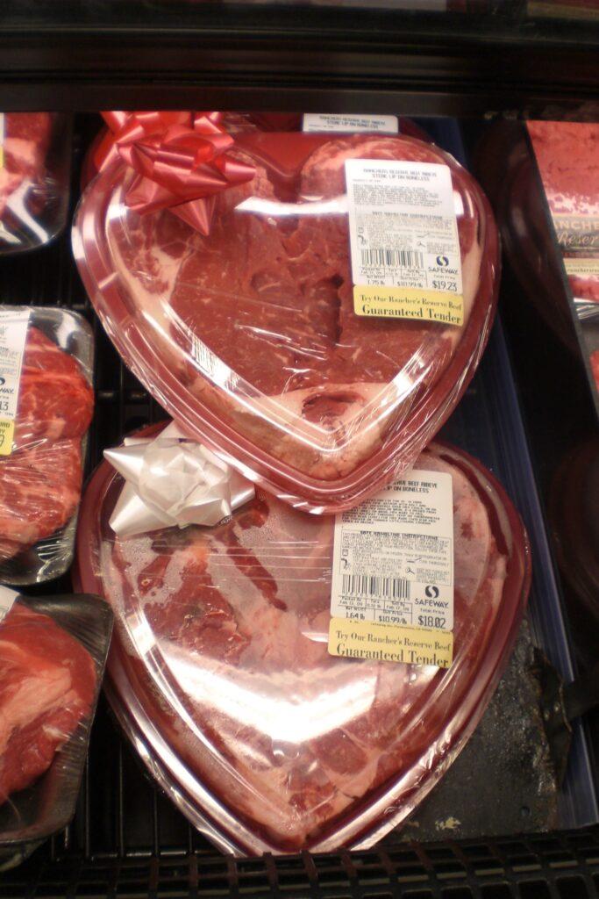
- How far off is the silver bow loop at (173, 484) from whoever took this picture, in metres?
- 0.566m
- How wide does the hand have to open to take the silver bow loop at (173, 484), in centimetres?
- 7.2cm
